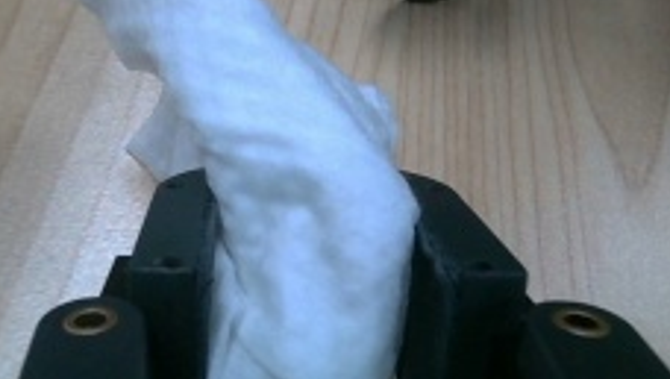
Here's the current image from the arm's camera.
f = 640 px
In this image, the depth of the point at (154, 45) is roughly 3.4 inches.
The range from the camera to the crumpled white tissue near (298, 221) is 3.2 inches.
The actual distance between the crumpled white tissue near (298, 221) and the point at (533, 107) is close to 3.1 inches.
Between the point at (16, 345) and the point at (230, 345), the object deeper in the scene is the point at (16, 345).
